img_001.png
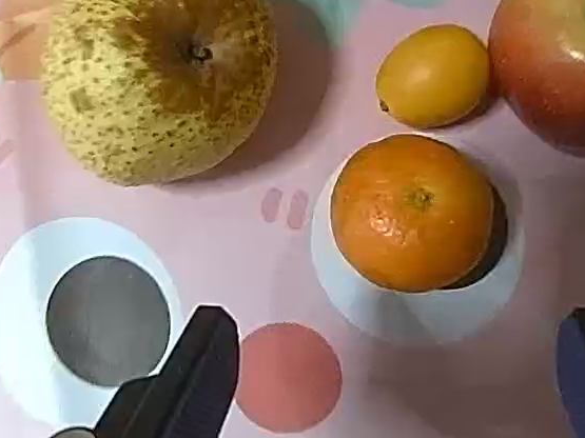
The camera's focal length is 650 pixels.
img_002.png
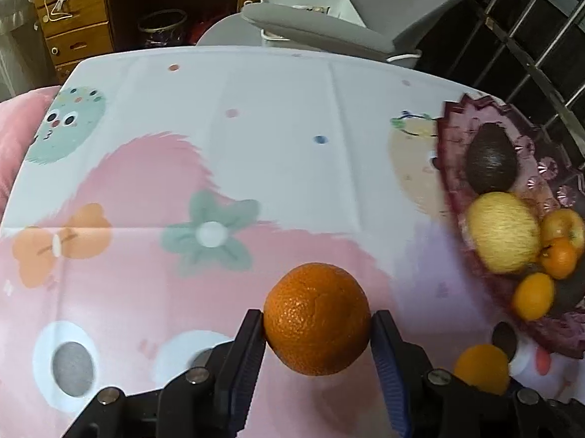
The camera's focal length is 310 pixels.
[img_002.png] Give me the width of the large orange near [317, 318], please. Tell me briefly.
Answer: Something like 39 mm.
